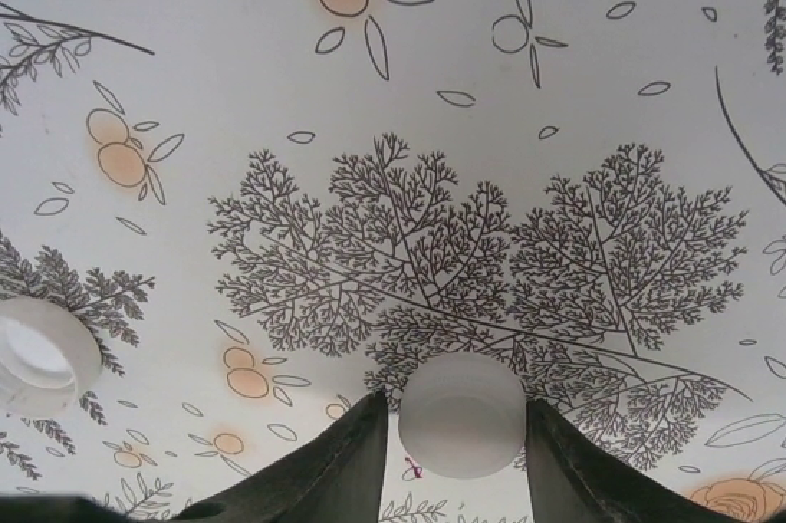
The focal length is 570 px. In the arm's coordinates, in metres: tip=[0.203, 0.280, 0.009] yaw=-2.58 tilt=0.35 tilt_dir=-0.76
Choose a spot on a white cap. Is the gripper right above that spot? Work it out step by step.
White cap: at (48, 352)
Spot straight below the gripper: (454, 409)
Offset right in the image ≈ -0.107 m
Offset up in the image ≈ 0.014 m
Image right, in the arm's axes = (cos(yaw), sin(yaw)) = (cos(-2.58), sin(-2.58)) = (-0.846, -0.533)
Image up, in the arm's axes = (-sin(yaw), cos(yaw)) = (0.533, -0.846)
Move = offset right × image right + offset up × image up = -0.107 × (-0.846, -0.533) + 0.014 × (0.533, -0.846) = (0.098, 0.045) m
New position = tip + move = (0.203, 0.280) + (0.098, 0.045) = (0.301, 0.325) m
Distance to move = √(0.098² + 0.045²) = 0.108 m
Lined up (within 0.02 m)? 0.108 ≥ 0.02, so no
